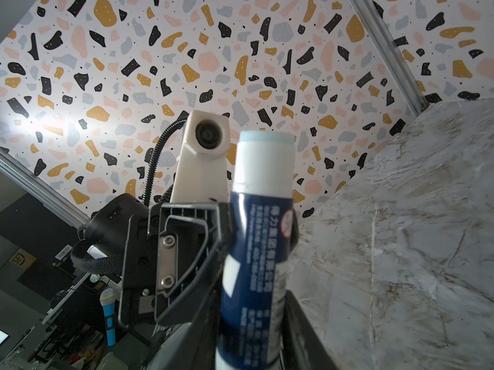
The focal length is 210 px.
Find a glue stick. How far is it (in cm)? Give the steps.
Location: (255, 267)
Edge pixels: (231, 249), (288, 255)
Span in pixels = √((288 − 231)² + (255 − 249)²) = 57 px
Real span ≈ 2.1 cm
Distance from the camera = focal length × real span ÷ span in pixels = 210 × 2.1 ÷ 57 = 7.7 cm
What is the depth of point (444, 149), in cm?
48.0
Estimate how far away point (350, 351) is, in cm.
33.9
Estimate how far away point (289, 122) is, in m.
0.673
